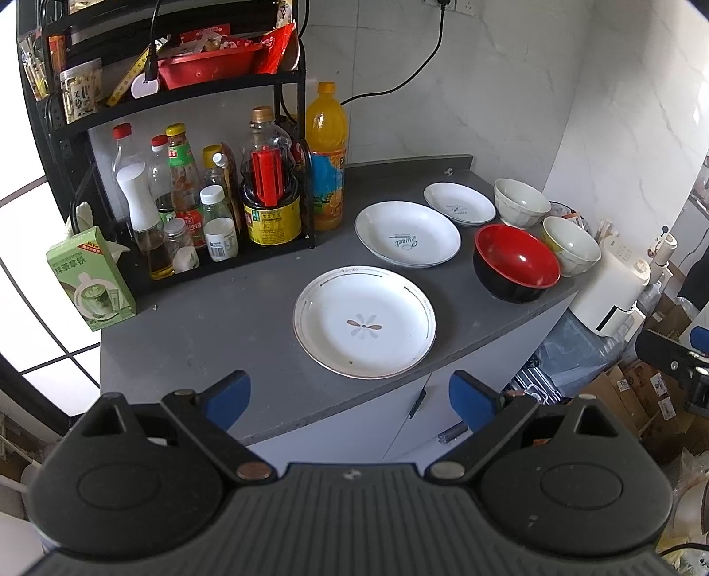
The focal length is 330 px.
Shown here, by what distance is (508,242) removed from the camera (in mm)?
583

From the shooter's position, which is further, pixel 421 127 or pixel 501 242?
pixel 421 127

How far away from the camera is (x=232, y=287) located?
530 millimetres

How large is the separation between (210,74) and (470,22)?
0.66m

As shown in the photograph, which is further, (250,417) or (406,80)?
(406,80)

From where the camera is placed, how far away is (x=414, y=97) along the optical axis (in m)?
0.70

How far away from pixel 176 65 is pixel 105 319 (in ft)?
1.34

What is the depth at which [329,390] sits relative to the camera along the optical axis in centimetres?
42.1

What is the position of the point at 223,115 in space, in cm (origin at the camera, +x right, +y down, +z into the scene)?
(-24.7, -35.1, 54.4)

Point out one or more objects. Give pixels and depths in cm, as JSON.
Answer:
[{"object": "orange drink bottle", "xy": [327, 155], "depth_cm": 52.7}, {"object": "larger white plate", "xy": [408, 234], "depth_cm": 65.2}, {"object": "black rack", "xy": [301, 99], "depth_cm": 44.0}, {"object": "green carton", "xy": [91, 284], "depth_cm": 38.8}, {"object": "small white plate", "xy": [459, 204], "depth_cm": 75.6}, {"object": "flower-patterned plate", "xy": [364, 321], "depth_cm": 49.2}]

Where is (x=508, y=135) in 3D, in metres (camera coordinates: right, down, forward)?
(0.524, -0.531, 0.915)

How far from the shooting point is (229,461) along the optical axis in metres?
0.06

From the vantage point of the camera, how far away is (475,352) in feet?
1.74

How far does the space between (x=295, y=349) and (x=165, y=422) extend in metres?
0.38

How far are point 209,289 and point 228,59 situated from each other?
371 millimetres

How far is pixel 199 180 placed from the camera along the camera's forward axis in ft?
1.60

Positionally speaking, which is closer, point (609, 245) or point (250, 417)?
point (250, 417)

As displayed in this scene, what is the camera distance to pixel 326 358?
0.43 m
